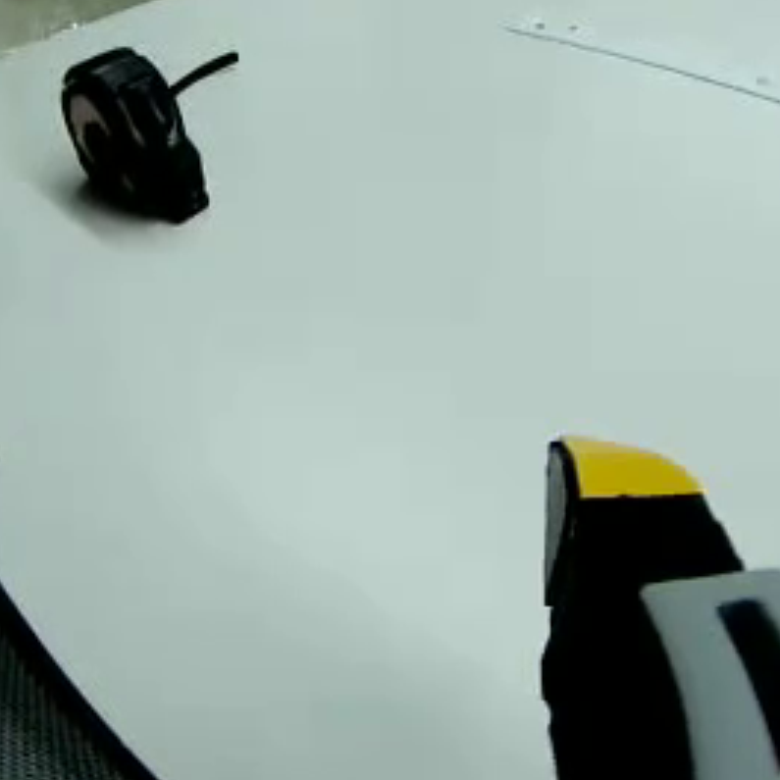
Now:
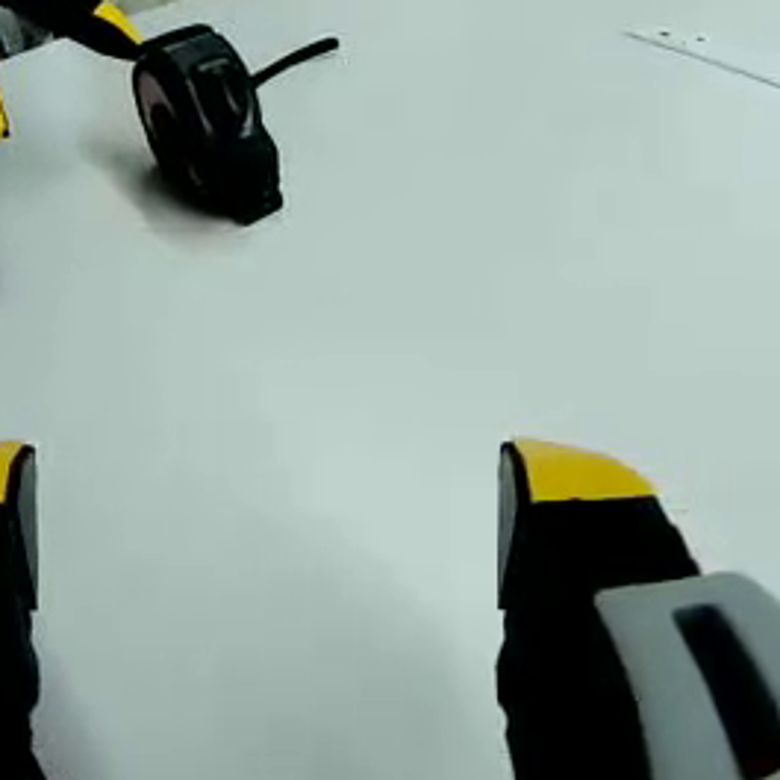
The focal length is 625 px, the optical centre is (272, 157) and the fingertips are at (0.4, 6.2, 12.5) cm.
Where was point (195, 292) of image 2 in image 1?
[142, 286]
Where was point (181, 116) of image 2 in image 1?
[114, 131]
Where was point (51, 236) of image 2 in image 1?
out of view
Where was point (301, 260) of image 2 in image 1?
[233, 260]
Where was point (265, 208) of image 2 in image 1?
[194, 209]
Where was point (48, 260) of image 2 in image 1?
[1, 269]
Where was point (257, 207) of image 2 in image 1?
[186, 208]
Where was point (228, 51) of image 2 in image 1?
[150, 69]
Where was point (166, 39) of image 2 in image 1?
[93, 63]
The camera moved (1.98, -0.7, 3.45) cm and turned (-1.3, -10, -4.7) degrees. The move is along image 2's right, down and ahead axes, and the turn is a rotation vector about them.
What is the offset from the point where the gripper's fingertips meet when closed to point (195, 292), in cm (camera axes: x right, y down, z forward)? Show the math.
In image 1: (142, 286)
Lens distortion: small
Without the rotation = (142, 286) rotated by (1.3, 10, 4.7) degrees = (244, 262)
Parallax in x = 244 − 195 = 49 px
Pixels from centre = 244 − 272 = -28 px
Depth = (focal length × move right − pixels from centre × move ahead) / parallax = (625 × 1.98 − (-28) × 3.45) / 49 = (1237.5 − (-96.6)) / 49 = 1334.1 / 49 = 27.2 cm
Right of the camera ≈ -3.4 cm
Down from the camera ≈ 6.1 cm
From the fingertips = (right, down, depth) − fingertips = (-3.4, 6.1, 27.2) − (0.4, 6.2, 12.5) = (-3.8, -0.1, 14.7) cm
If I closed now, would that point be between the fingertips? no
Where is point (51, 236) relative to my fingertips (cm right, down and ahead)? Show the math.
In image 1: out of view, so can't triangulate
Estimated depth ≈ 32.1 cm
Right of the camera ≈ -12.0 cm
Down from the camera ≈ 4.3 cm
From the fingertips = (right, down, depth) − fingertips = (-12.0, 4.3, 32.1) − (0.4, 6.2, 12.5) = (-12.4, -1.9, 19.6) cm
If I closed now, would that point be between the fingertips? no
